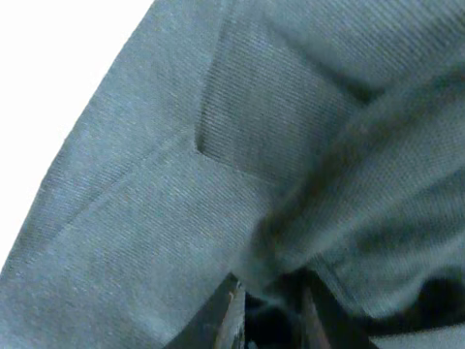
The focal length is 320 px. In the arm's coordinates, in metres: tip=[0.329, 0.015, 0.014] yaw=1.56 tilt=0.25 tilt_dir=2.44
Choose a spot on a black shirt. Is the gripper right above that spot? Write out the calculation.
Black shirt: pixel (353, 145)
Where the gripper would land: (272, 286)
Error right in the picture ≈ 0.024 m
Error up in the picture ≈ 0.043 m
Picture right, in the arm's axes = (cos(yaw), sin(yaw)) = (cos(1.56), sin(1.56)) = (0.011, 1.000)
Picture up, in the arm's axes = (-sin(yaw), cos(yaw)) = (-1.000, 0.011)
Move = error right × picture right + error up × picture up = 0.024 × (0.011, 1.000) + 0.043 × (-1.000, 0.011) = (-0.043, 0.024) m
Goal = tip + move = (0.329, 0.015) + (-0.043, 0.024) = (0.286, 0.039) m
Length of the move = √((-0.043)² + 0.024²) = 0.049 m
Lined up (within 0.02 m)? 0.049 ≥ 0.02, so no
